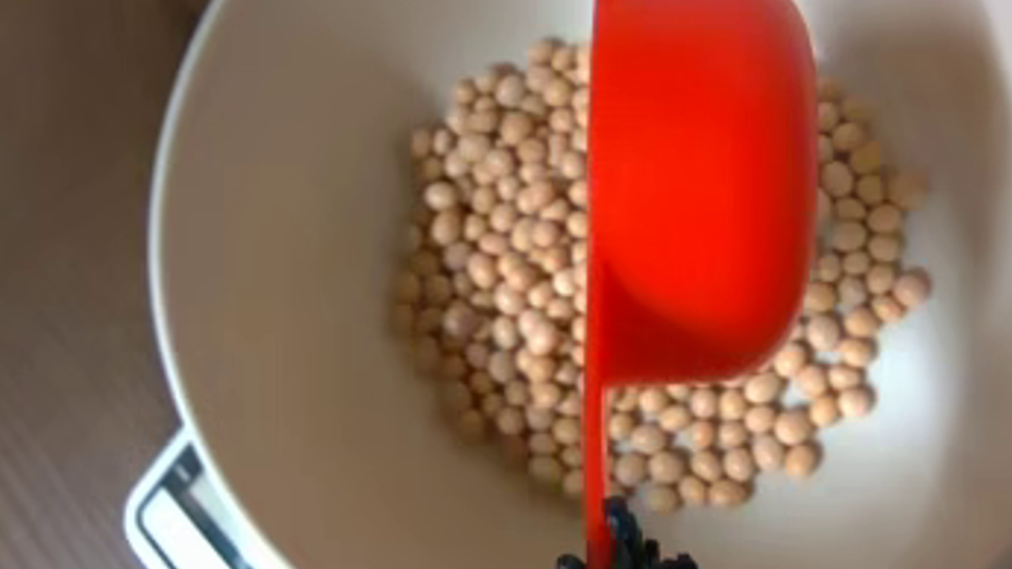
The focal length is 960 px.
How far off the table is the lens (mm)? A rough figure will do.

About 247 mm.

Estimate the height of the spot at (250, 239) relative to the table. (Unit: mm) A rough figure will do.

About 83 mm.

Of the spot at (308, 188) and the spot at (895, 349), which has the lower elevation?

The spot at (895, 349).

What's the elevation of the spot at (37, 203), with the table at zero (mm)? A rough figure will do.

About 0 mm.

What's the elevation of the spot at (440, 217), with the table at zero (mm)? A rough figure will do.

About 48 mm.

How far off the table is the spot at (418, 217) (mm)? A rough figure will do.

About 44 mm.

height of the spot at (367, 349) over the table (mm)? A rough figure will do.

About 55 mm.

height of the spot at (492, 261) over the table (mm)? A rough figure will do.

About 44 mm.

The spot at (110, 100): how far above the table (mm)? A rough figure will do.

About 0 mm.

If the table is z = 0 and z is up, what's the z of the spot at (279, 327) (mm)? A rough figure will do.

About 78 mm.

